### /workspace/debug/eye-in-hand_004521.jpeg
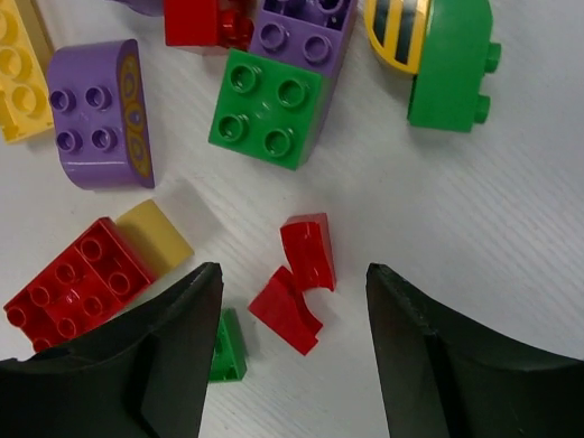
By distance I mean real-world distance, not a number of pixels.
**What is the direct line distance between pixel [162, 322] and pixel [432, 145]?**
12.0 cm.

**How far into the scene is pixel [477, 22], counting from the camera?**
12.8 cm.

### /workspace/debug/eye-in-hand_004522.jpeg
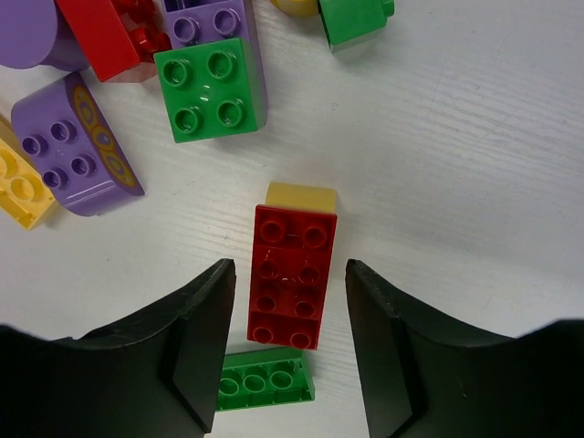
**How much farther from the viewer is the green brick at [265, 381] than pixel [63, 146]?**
4.4 cm.

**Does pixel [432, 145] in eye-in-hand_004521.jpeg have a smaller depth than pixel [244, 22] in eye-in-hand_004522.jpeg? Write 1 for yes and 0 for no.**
0

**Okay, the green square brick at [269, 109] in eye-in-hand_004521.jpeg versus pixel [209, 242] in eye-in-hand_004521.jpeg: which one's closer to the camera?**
The green square brick at [269, 109] in eye-in-hand_004521.jpeg.

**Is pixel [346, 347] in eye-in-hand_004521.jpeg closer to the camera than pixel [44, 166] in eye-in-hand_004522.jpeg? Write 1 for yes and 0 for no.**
0

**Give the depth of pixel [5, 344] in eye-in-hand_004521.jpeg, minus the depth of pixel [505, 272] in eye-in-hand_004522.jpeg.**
5.8 cm.

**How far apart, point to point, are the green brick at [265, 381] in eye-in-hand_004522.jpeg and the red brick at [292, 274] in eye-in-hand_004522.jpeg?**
8.8 cm.

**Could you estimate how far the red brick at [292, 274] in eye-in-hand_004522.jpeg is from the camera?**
14.6 cm.

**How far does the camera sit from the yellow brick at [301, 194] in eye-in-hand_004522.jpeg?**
16.2 cm.

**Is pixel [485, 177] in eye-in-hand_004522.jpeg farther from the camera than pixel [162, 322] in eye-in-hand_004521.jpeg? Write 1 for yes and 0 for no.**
1

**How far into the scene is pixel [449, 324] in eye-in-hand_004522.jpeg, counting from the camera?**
8.0 cm.

